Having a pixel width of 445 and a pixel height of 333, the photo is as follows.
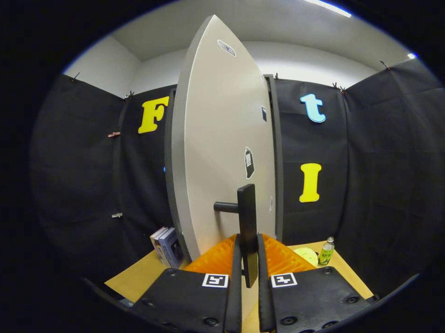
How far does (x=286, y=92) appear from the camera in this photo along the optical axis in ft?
2.344

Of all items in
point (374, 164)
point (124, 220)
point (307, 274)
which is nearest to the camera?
point (307, 274)

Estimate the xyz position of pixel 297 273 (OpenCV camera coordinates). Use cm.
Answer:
(3.7, 6.6, 5.4)

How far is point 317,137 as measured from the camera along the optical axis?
69.4cm

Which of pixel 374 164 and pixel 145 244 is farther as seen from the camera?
pixel 145 244

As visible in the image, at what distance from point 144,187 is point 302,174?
944 millimetres

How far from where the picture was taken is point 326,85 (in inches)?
27.50

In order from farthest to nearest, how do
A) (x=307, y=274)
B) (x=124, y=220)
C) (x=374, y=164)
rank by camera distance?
1. (x=124, y=220)
2. (x=374, y=164)
3. (x=307, y=274)

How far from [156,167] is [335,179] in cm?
105.9

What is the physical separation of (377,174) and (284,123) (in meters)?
0.615

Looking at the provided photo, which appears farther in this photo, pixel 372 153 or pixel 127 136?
pixel 127 136

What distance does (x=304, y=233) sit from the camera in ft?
2.310

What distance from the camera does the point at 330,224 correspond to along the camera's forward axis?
2.199ft

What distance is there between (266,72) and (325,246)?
1164 millimetres

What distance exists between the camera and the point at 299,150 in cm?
71.2

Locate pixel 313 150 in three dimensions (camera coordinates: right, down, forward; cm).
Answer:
(47.3, -10.0, 69.7)

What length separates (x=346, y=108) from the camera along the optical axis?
0.646 metres

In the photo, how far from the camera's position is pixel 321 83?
0.708 metres

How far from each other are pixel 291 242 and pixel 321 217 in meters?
0.246

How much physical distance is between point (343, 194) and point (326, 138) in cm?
39.0

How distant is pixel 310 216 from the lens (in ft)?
2.295

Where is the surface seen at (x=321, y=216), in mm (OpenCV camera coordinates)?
(553, 328, 684)
